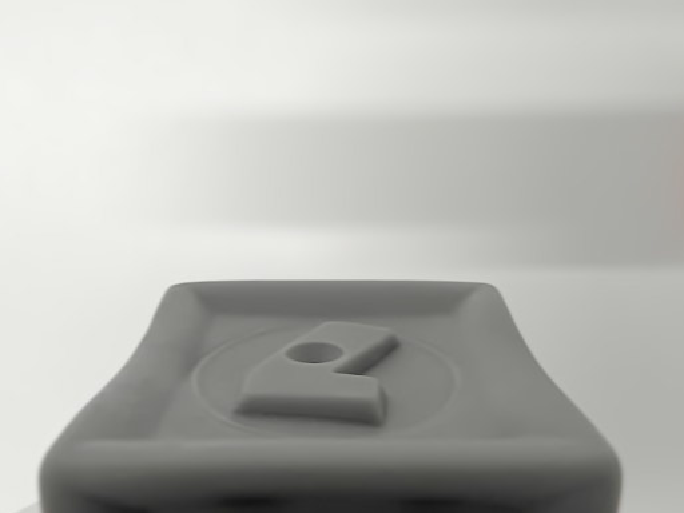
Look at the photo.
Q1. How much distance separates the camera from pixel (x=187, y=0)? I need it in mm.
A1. 250

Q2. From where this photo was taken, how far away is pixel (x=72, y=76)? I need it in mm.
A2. 257

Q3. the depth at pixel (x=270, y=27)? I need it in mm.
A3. 252

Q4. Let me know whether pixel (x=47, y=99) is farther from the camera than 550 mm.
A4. no

